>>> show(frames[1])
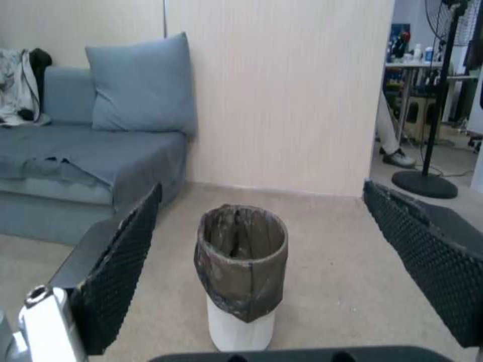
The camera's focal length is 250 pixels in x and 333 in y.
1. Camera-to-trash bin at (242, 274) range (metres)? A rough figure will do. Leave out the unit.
0.6
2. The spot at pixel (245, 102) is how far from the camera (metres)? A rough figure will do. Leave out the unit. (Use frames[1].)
1.6
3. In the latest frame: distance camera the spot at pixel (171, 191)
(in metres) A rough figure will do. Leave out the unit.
1.4
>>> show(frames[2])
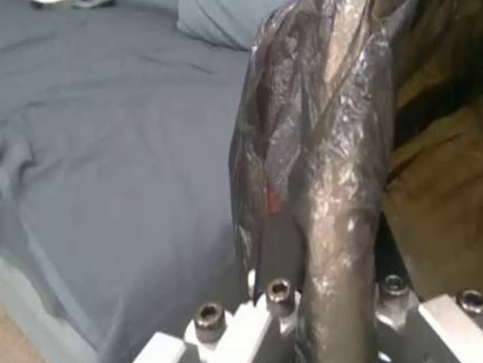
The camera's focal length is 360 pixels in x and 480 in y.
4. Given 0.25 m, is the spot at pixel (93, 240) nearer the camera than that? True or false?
False.
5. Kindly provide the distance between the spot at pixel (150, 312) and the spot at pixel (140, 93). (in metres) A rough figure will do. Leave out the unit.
0.4
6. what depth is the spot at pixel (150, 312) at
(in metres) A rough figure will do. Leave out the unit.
0.3
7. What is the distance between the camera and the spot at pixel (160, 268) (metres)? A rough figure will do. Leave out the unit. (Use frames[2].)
0.4
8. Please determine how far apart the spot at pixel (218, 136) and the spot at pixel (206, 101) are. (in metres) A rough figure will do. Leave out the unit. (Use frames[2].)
0.1
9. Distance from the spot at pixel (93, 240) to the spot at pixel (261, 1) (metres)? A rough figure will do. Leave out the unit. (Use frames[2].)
0.6
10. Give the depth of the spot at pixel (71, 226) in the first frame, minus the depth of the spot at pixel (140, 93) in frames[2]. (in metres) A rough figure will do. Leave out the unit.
0.4
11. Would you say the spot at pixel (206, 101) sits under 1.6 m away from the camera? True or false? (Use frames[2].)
True.
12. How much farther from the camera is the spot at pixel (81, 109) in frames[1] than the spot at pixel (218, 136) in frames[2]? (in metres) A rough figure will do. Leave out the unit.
1.1
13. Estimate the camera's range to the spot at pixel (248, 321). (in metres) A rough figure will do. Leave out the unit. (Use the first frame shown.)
0.6
